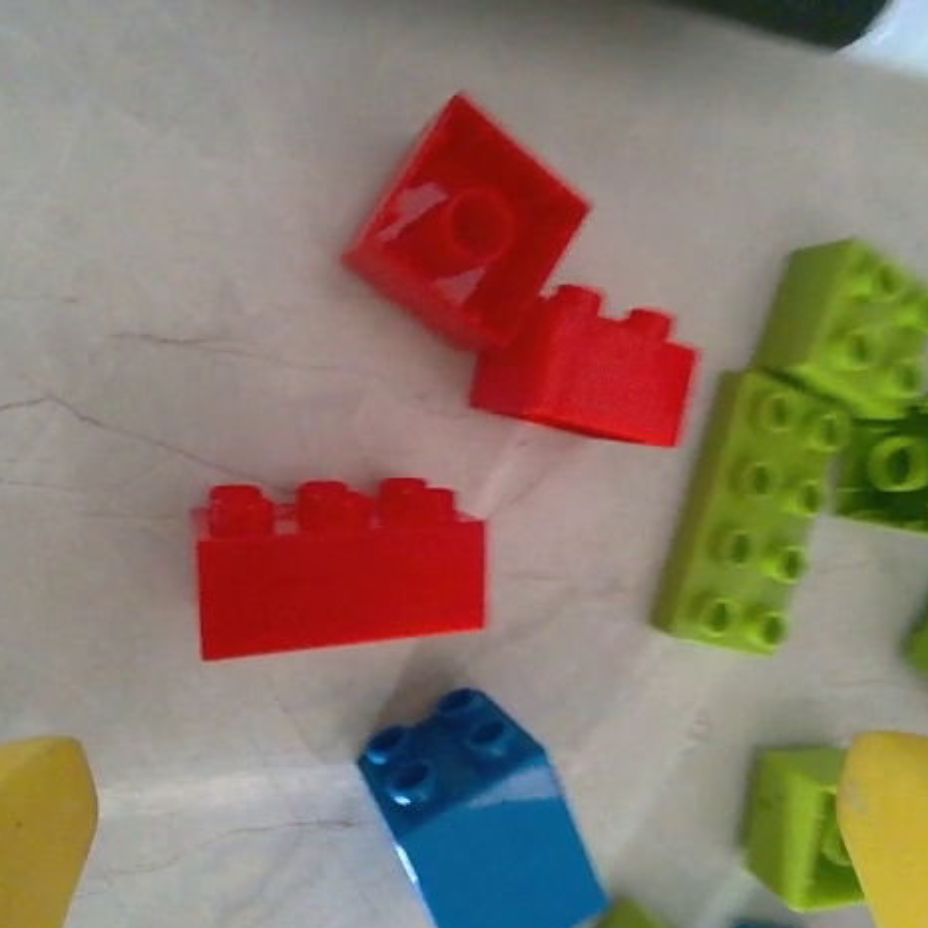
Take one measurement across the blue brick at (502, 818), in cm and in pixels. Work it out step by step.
Physical size ≈ 3.2 cm
Endpoints: (406, 867), (563, 789)
Size in the image = sqrt((563 - 406)^2 + (867 - 789)^2) = 175 px
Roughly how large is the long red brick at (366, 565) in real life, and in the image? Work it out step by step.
Physical size ≈ 4.6 cm
Endpoints: (198, 573), (485, 560)
Size in the image = sqrt((485 - 198)^2 + (573 - 560)^2) = 287 px
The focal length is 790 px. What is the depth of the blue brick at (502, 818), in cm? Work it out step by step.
Distance from the camera = focal length * physical size / size in the image = 790 * 3.2 / 175 = 14.4 cm
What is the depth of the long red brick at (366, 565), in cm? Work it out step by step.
Distance from the camera = focal length * physical size / size in the image = 790 * 4.6 / 287 = 12.7 cm
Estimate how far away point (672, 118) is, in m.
0.172
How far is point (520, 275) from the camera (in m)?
0.140
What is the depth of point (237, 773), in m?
0.156
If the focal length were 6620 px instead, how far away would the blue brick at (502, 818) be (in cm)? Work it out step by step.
Distance from the camera = focal length * physical size / size in the image = 6620 * 3.2 / 175 = 121.1 cm
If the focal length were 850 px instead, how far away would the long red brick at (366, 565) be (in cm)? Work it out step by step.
Distance from the camera = focal length * physical size / size in the image = 850 * 4.6 / 287 = 13.6 cm
